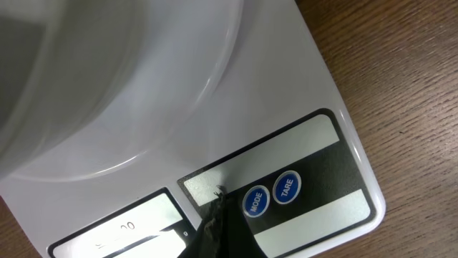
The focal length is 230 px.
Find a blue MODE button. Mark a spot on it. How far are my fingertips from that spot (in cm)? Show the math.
Where the fingertips would meet: pixel (227, 211), depth ≈ 9.5 cm
Blue MODE button: pixel (256, 199), depth ≈ 9.9 cm
Forward = object depth − fingertip depth = 9.9 − 9.5 = 0.4 cm
Right of the fingertips ≈ 1.2 cm
Down from the fingertips ≈ -0.4 cm
Distance = √(forward² + right² + down²) = √(0.4² + 1.2² + (-0.4)²) = 1.3 cm
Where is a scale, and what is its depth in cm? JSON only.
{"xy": [266, 142], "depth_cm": 9.2}
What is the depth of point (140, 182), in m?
0.099
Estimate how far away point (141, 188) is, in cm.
9.9
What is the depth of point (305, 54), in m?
0.086
